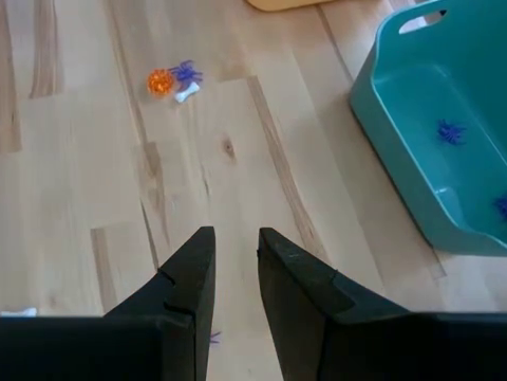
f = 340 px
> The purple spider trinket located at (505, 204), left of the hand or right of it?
Right.
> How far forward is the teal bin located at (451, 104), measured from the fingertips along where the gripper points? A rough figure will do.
24 centimeters.
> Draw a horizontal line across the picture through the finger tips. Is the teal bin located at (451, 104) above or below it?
Above.
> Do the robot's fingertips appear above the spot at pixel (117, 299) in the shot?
Yes.
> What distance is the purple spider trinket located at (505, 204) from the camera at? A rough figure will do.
30 centimeters.
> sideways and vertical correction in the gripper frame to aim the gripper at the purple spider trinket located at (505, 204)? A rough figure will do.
Right: 25 centimeters, then down: 6 centimeters.
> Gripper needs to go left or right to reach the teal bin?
Right.
